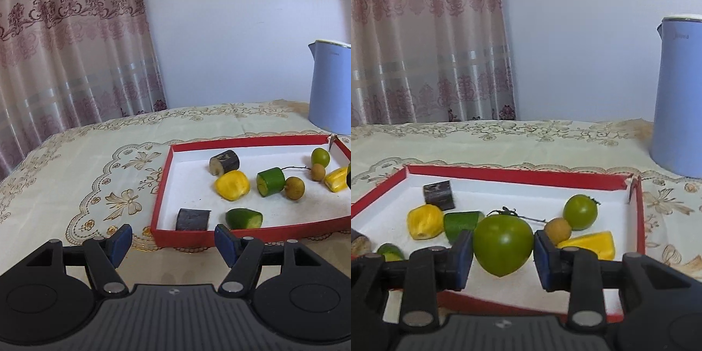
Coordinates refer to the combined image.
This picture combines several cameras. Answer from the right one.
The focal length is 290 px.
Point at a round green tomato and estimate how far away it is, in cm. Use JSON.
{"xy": [503, 244], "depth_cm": 13.1}
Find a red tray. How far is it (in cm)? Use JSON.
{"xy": [519, 175], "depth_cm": 35.8}
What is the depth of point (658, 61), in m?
0.966
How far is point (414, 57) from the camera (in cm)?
107.3
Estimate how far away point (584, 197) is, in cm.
28.3
